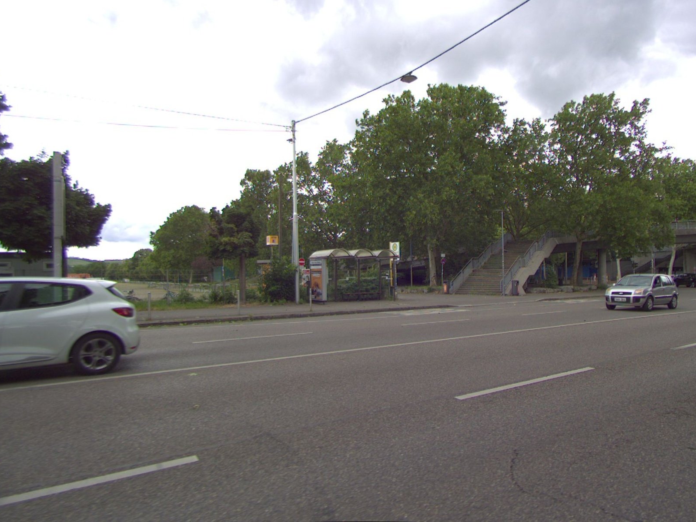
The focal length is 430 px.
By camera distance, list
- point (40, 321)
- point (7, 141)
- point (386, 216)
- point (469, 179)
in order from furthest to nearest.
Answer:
point (386, 216) → point (469, 179) → point (7, 141) → point (40, 321)

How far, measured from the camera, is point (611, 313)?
1412 cm

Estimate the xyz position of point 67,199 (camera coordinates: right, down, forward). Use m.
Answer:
(-9.99, -2.10, 15.77)

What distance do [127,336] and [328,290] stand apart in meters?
17.4

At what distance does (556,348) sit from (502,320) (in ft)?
15.4

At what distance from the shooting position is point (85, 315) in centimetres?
648

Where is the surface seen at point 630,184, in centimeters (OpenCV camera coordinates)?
(2242, -581, 3296)

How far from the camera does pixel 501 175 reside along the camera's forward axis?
33373mm

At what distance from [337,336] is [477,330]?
3466 millimetres

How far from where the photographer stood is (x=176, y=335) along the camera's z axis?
278 inches

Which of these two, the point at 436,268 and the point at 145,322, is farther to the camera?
the point at 436,268

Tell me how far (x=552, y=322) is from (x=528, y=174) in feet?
112

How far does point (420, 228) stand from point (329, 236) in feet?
76.0

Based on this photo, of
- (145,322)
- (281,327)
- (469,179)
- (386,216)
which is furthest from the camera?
(386,216)

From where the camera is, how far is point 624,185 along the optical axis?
108ft

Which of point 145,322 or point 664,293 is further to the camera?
point 664,293

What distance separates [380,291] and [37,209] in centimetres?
1697

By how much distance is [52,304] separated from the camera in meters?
6.54

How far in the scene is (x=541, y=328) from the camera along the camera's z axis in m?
10.5

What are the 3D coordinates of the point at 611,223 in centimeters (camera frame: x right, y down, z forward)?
(2112, -290, 3335)

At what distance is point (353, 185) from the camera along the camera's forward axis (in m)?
36.0

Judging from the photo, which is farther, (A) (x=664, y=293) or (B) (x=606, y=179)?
(B) (x=606, y=179)

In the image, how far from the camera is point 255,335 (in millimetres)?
10057
